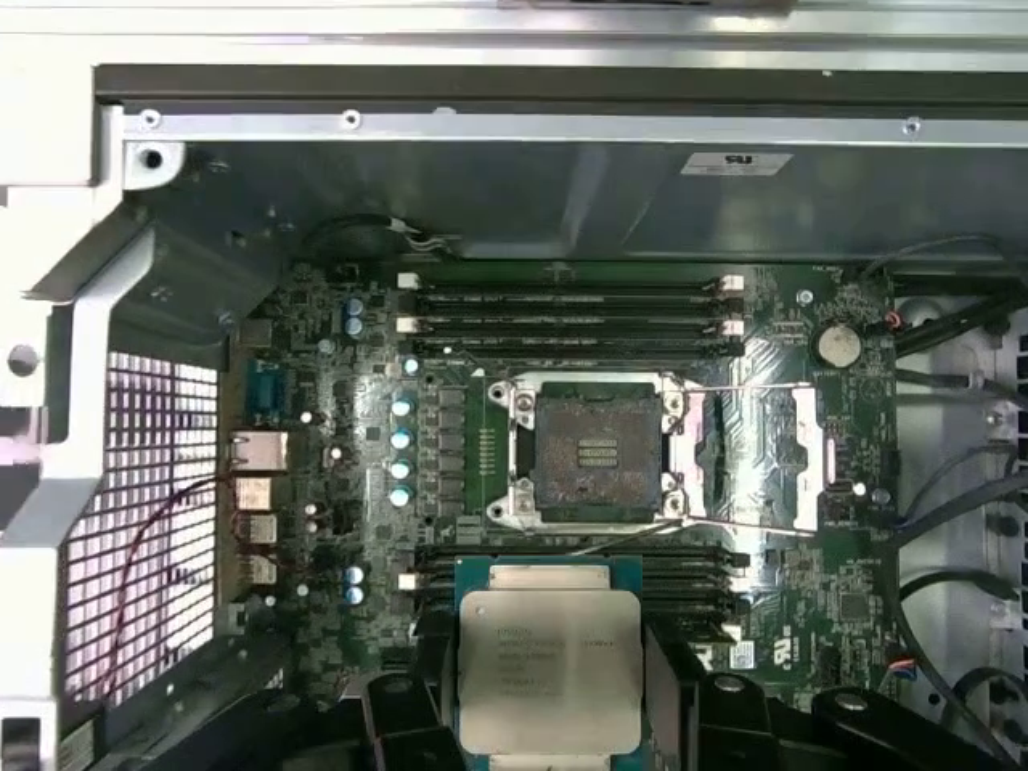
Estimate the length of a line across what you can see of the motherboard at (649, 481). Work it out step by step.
Real size ≈ 30.0 cm
Edges: (241, 475), (895, 486)
Apparent size = √((895 − 241)² + (486 − 475)²) = 654 px
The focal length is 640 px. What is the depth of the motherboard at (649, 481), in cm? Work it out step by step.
Distance from the camera = focal length × real size ÷ apparent size = 640 × 30.0 ÷ 654 = 29.4 cm
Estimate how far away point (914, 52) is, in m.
0.159
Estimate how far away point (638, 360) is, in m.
0.302
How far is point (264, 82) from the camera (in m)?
0.155
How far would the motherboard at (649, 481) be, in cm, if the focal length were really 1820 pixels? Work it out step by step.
Distance from the camera = focal length × real size ÷ apparent size = 1820 × 30.0 ÷ 654 = 83.5 cm
